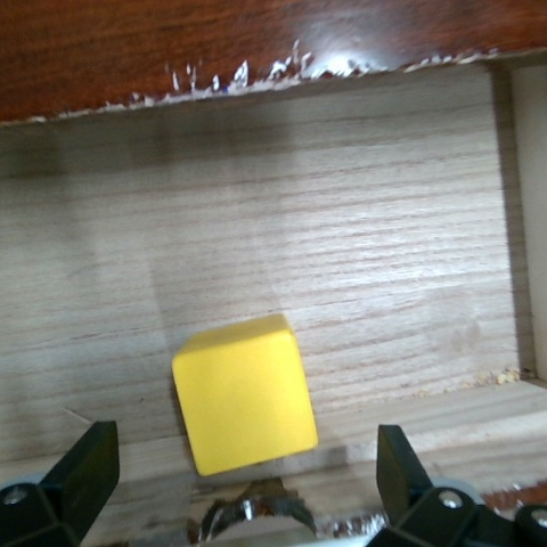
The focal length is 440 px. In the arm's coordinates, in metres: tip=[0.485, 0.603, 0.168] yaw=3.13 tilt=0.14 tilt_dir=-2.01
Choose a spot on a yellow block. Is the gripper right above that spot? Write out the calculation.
Yellow block: at (238, 373)
Where the gripper would land: (251, 429)
Offset right in the picture ≈ -0.005 m
Offset up in the picture ≈ 0.022 m
Picture right, in the arm's axes = (cos(yaw), sin(yaw)) = (cos(3.13), sin(3.13)) = (-1.000, 0.012)
Picture up, in the arm's axes = (-sin(yaw), cos(yaw)) = (-0.012, -1.000)
Move = offset right × picture right + offset up × picture up = -0.005 × (-1.000, 0.012) + 0.022 × (-0.012, -1.000) = (0.005, -0.022) m
New position = tip + move = (0.485, 0.603) + (0.005, -0.022) = (0.490, 0.581) m
Length of the move = √(0.005² + (-0.022)²) = 0.023 m
Lined up (within 0.02 m)? 0.023 ≥ 0.02, so no
